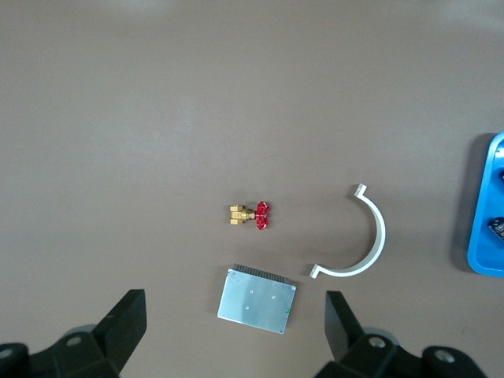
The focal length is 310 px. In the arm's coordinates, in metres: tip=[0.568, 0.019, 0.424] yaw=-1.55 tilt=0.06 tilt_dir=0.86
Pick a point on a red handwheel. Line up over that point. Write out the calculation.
Red handwheel: pixel (263, 215)
Spot straight below the gripper: (259, 216)
Offset right in the picture ≈ 0.007 m
Offset up in the picture ≈ 0.003 m
Picture right, in the arm's axes = (cos(yaw), sin(yaw)) = (cos(-1.55), sin(-1.55)) = (0.021, -1.000)
Picture up, in the arm's axes = (-sin(yaw), cos(yaw)) = (1.000, 0.021)
Move = offset right · picture right + offset up · picture up = 0.007 · (0.021, -1.000) + 0.003 · (1.000, 0.021) = (0.003, -0.007) m
Goal = tip + move = (0.568, 0.019) + (0.003, -0.007) = (0.571, 0.012) m
Distance to move = √(0.003² + (-0.007)²) = 0.008 m
Lined up to begin with (within 0.02 m)? 0.008 < 0.02, so yes
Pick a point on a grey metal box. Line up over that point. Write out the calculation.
Grey metal box: pixel (257, 299)
Spot straight below the gripper: (259, 216)
Offset right in the picture ≈ -0.007 m
Offset up in the picture ≈ -0.155 m
Picture right, in the arm's axes = (cos(yaw), sin(yaw)) = (cos(-1.55), sin(-1.55)) = (0.021, -1.000)
Picture up, in the arm's axes = (-sin(yaw), cos(yaw)) = (1.000, 0.021)
Move = offset right · picture right + offset up · picture up = -0.007 · (0.021, -1.000) + (-0.155) · (1.000, 0.021) = (-0.155, 0.004) m
Goal = tip + move = (0.568, 0.019) + (-0.155, 0.004) = (0.413, 0.023) m
Distance to move = √((-0.155)² + 0.004²) = 0.155 m
Lined up to begin with (within 0.02 m)? 0.155 ≥ 0.02, so no
